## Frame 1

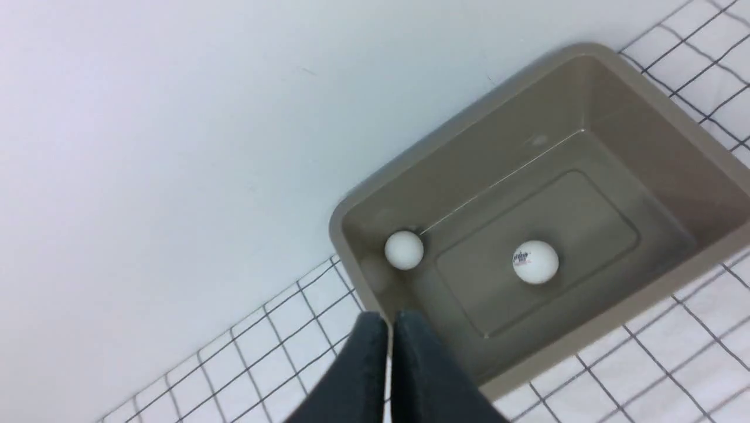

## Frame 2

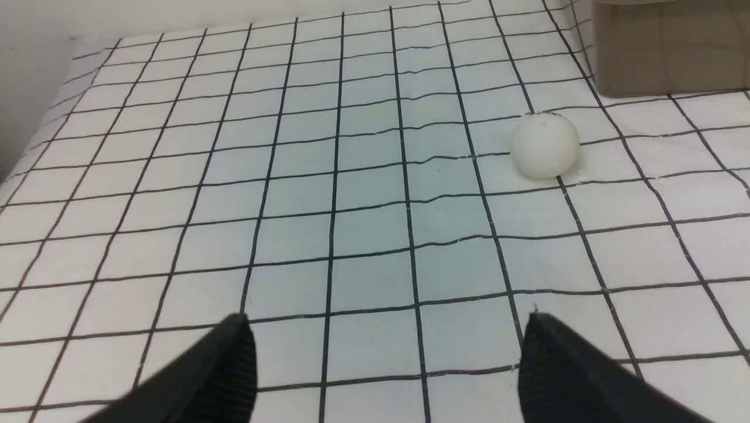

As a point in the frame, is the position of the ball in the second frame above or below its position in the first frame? above
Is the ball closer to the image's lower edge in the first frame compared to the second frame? yes
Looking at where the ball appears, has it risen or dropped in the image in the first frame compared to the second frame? dropped
